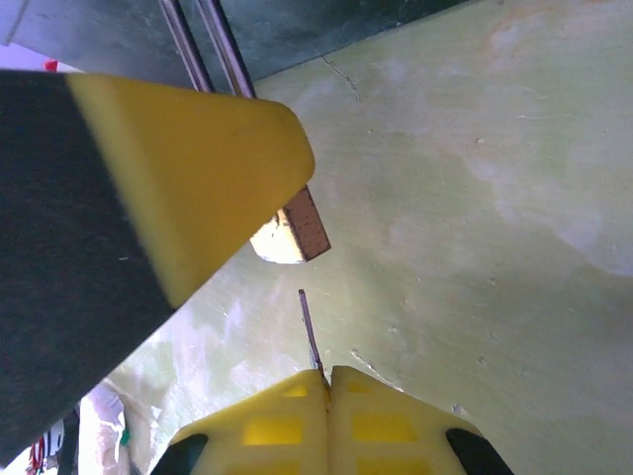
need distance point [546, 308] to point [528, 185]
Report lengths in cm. 2.7 centimetres
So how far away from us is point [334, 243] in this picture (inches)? 5.0 inches
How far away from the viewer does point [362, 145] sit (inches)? 4.8 inches
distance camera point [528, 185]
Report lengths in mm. 86 millimetres
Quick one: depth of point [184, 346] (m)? 0.191 metres
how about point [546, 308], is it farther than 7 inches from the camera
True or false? false
